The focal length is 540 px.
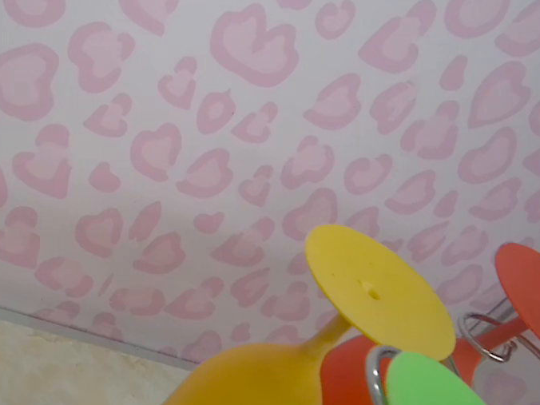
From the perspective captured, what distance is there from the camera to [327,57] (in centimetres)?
61.0

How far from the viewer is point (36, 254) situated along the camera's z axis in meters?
0.567

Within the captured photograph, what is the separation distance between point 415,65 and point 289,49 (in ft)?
0.499

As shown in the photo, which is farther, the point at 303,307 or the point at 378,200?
the point at 303,307

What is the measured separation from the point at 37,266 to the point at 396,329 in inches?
17.34

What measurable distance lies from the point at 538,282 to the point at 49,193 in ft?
1.348

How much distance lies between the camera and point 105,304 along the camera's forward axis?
2.133ft

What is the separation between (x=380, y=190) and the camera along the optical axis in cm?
74.3

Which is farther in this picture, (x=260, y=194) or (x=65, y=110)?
(x=260, y=194)

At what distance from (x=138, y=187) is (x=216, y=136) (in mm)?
98

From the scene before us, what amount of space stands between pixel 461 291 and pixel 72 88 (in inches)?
25.93

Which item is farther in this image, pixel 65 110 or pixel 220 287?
pixel 220 287

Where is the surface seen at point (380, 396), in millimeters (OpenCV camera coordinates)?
(30, 55, 181)

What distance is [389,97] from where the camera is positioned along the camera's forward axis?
67.2cm

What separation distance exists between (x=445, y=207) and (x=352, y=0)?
32.0 cm

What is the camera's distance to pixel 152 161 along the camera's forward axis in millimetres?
576

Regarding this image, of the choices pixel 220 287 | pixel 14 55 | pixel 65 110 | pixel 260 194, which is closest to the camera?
pixel 14 55

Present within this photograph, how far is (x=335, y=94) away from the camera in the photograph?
2.093 feet

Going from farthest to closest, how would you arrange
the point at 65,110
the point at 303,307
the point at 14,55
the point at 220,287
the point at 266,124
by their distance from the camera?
1. the point at 303,307
2. the point at 220,287
3. the point at 266,124
4. the point at 65,110
5. the point at 14,55

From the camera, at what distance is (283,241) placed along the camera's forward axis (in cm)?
72.1

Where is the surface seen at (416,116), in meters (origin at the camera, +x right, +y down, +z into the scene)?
(0.151, -0.091, 0.704)

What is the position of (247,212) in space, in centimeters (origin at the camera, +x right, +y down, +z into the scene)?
(-3.2, 1.2, 67.2)

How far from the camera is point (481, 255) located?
2.916 ft
